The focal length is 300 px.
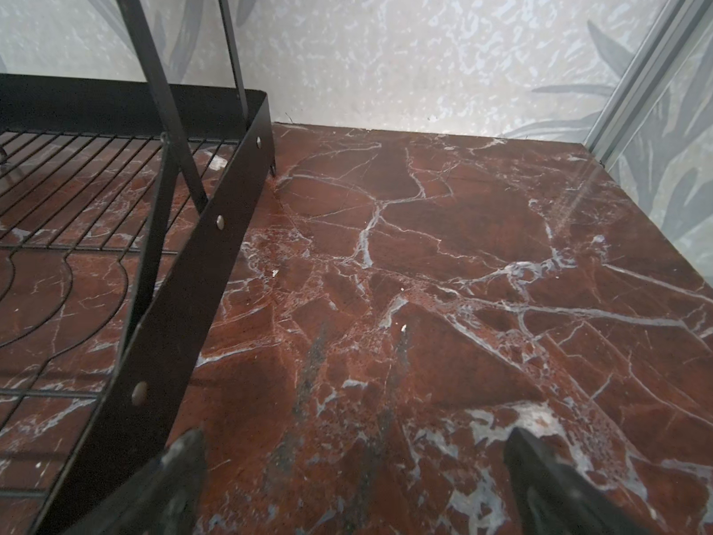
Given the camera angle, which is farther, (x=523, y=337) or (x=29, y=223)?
(x=29, y=223)

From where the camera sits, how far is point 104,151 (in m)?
0.325

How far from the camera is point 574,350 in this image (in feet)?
0.652

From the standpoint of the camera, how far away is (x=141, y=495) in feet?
0.220

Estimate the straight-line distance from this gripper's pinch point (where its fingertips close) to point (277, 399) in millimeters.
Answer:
85

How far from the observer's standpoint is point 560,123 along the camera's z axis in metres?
0.410

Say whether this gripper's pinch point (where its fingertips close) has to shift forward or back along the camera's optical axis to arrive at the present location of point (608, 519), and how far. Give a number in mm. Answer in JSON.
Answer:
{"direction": "back", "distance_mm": 34}

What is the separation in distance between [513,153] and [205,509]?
0.416m

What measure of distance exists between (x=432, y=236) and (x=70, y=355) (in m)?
0.263

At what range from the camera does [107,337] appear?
186mm

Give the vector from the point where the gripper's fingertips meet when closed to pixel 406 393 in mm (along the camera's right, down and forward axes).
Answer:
(29, 17, 79)

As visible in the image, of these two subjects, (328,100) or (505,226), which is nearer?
(505,226)

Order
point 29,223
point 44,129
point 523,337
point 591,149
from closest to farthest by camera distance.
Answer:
1. point 523,337
2. point 29,223
3. point 44,129
4. point 591,149

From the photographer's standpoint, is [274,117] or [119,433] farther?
[274,117]

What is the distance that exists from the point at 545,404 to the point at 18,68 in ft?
2.246

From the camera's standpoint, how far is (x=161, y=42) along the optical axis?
1.219 ft

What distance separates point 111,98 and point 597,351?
1.466 ft

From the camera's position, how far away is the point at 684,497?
5.87 inches

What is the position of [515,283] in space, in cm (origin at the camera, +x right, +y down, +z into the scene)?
(12.3, 1.2, 23.4)

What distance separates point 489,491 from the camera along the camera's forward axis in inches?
5.75

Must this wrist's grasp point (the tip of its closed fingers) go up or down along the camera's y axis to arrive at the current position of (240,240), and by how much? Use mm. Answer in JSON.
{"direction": "up", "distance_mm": 69}

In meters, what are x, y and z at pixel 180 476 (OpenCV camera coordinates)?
(-0.047, 0.052, 0.080)

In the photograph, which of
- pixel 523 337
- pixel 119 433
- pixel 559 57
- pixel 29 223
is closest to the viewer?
pixel 119 433

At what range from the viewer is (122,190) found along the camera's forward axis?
28.3 centimetres

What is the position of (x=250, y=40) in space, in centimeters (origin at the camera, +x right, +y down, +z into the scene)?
(-13.0, -25.8, 36.6)

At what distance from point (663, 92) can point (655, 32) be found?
0.060 metres

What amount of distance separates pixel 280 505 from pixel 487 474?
102 mm
